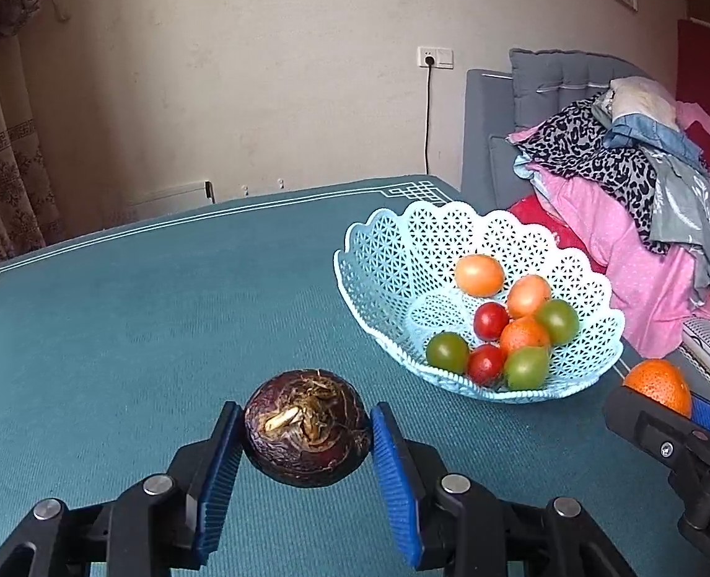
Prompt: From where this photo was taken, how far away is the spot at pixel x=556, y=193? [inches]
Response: The camera is 50.3 inches from the spot at pixel x=556, y=193.

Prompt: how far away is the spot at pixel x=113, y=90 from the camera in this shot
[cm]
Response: Around 98.4 centimeters.

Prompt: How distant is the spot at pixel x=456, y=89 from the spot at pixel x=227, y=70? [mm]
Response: Just about 966 millimeters.

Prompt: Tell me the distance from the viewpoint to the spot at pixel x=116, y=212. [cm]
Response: The camera is 121.8 centimeters from the spot at pixel x=116, y=212.

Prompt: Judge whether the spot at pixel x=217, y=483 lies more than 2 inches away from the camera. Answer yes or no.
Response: yes

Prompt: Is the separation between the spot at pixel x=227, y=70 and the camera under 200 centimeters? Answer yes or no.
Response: yes

